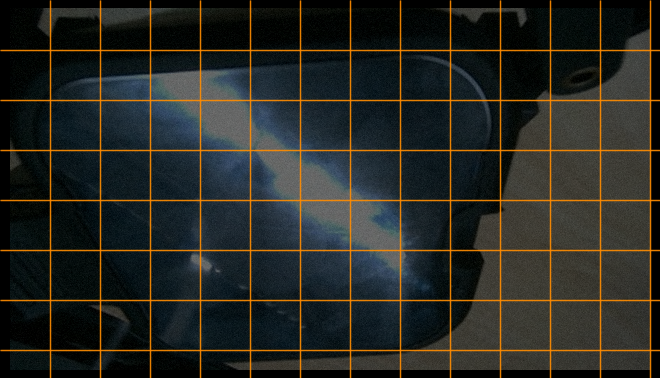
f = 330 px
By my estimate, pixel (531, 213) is 232 millimetres from the camera.
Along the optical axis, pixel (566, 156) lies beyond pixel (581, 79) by 141 millimetres.
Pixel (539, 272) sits 269 millimetres from the camera.
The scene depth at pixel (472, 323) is 315 millimetres.
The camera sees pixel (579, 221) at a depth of 235 millimetres.
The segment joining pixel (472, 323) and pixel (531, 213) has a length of 140 millimetres.
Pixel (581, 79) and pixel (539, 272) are 256 millimetres apart.
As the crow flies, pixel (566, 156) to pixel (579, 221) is 62 millimetres.
